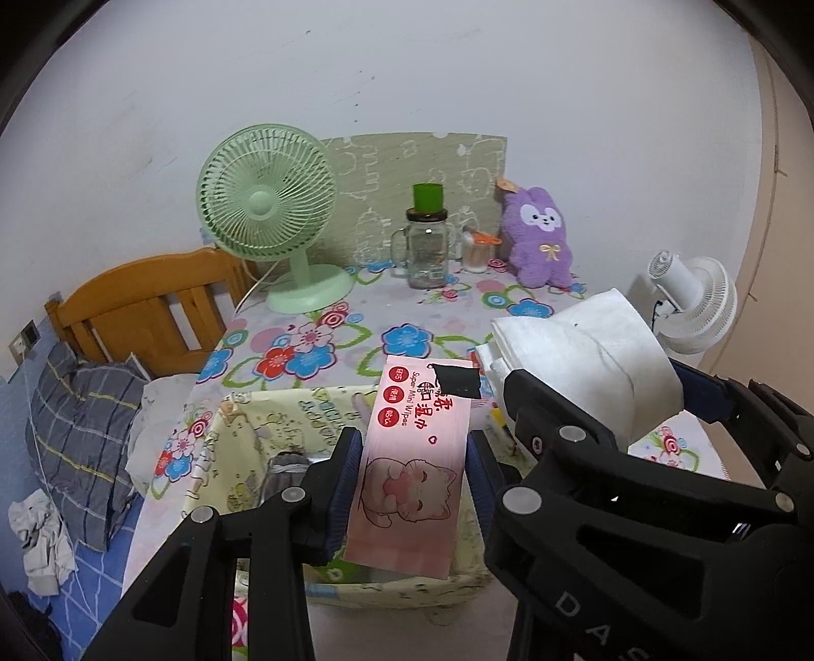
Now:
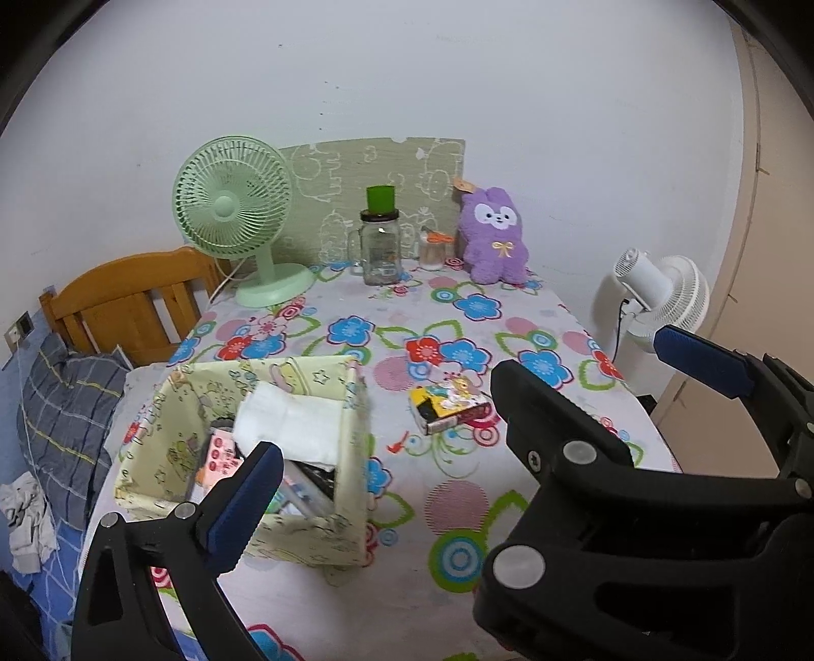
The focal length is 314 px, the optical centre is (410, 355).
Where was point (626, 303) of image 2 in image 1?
[659, 304]
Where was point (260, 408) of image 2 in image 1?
hidden
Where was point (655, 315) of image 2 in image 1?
[686, 316]
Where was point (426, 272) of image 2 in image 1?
[471, 275]
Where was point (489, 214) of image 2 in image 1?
[535, 215]
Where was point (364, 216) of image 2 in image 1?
[410, 216]
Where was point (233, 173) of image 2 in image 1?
[270, 165]
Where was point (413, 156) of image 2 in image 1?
[455, 153]
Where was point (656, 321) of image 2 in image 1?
[688, 322]
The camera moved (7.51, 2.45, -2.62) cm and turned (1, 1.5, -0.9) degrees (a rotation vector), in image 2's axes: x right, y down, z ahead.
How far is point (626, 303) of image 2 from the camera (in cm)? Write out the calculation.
Same point in image 1: (659, 304)
Lens distortion: too large to triangulate
Depth by eye ≈ 65.6 cm
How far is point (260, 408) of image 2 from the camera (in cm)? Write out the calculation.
Same point in image 1: hidden, so can't triangulate
Depth by eye ≈ 22.7 cm
